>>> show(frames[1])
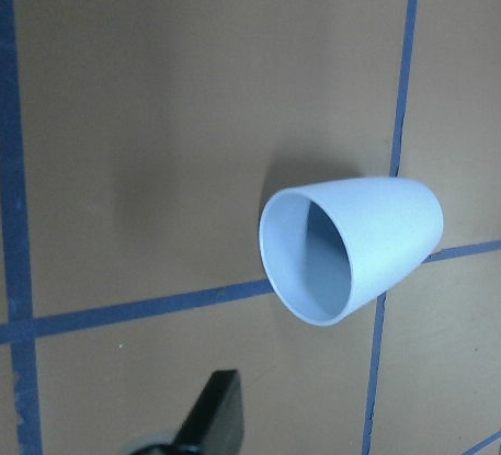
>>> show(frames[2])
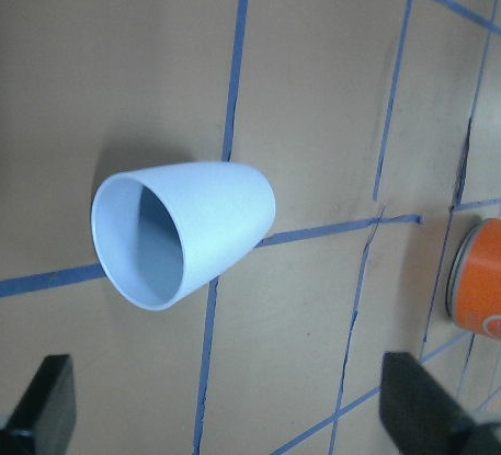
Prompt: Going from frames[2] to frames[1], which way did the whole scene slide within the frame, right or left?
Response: right

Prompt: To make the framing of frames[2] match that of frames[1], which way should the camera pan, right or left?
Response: left

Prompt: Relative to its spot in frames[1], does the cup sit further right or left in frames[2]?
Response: left

